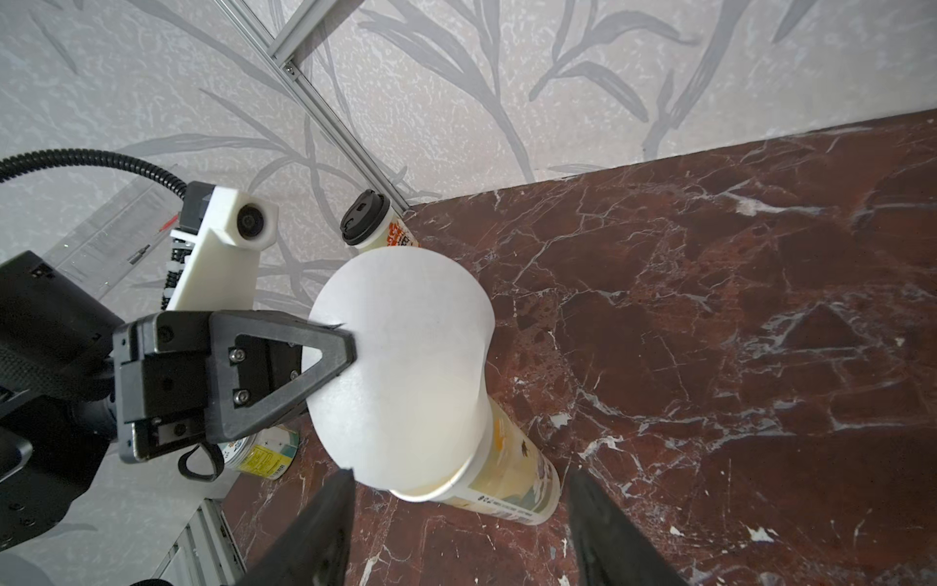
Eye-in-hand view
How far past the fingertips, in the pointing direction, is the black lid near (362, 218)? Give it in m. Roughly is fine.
0.39 m forward.
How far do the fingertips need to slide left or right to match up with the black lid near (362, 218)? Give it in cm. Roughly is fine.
14 cm left or so.
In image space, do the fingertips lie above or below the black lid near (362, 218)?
The fingertips appear below the black lid near (362, 218) in the picture.
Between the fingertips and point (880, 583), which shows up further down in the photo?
In the photo, point (880, 583) appears further down.
